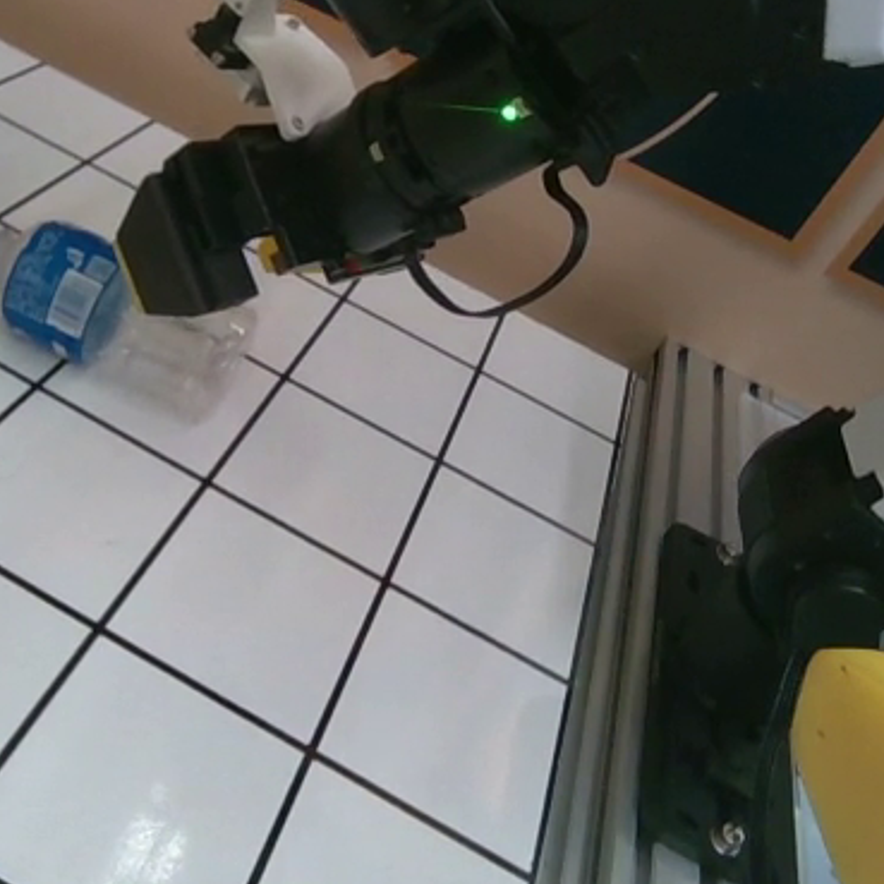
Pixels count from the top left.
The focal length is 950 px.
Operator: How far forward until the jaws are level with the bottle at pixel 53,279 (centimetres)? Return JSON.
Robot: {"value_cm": 35.8}
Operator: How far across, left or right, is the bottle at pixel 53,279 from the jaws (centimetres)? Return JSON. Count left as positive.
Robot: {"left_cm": 13.2}
